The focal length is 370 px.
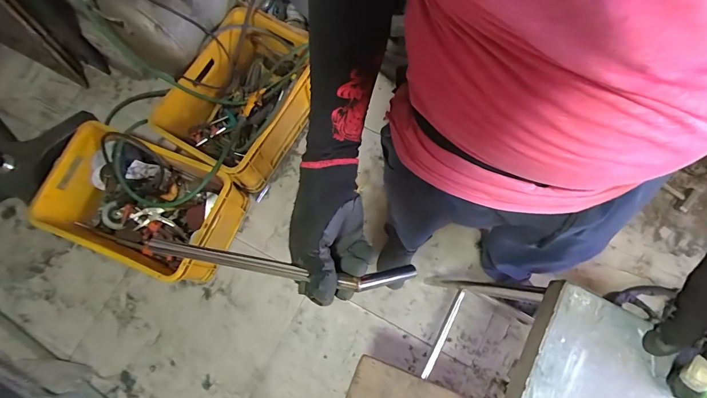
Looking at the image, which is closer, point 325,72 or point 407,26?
point 407,26

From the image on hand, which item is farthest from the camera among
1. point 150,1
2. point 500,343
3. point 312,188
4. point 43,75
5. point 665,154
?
point 43,75

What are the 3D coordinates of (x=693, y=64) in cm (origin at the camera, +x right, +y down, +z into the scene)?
(19.9, -7.8, 21.5)

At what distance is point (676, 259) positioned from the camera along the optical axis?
131.7 centimetres

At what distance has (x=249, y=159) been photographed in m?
1.170

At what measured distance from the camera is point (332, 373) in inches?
48.66

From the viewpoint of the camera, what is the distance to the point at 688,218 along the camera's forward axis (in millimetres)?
1362

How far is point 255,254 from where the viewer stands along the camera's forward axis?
51.66 inches

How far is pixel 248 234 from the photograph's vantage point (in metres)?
1.366

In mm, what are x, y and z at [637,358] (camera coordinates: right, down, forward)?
(332, 187, 429)

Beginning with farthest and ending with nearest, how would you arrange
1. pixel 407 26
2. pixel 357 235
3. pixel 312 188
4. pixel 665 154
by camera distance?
pixel 357 235 → pixel 312 188 → pixel 407 26 → pixel 665 154

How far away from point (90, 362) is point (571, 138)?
5.203 ft

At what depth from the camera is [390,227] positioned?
1.172 m

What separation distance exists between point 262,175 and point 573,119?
1.208 metres

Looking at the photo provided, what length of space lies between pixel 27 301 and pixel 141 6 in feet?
3.673

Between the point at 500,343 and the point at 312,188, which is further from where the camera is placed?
the point at 500,343

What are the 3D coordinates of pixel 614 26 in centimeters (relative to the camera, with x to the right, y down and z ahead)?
(14.0, -9.3, 19.8)

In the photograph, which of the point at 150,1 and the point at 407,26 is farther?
the point at 150,1

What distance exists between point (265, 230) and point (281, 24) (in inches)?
29.34

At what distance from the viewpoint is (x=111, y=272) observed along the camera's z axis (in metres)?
1.344

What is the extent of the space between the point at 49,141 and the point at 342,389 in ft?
4.733

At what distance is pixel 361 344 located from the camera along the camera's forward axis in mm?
1265

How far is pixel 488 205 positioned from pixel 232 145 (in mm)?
1060
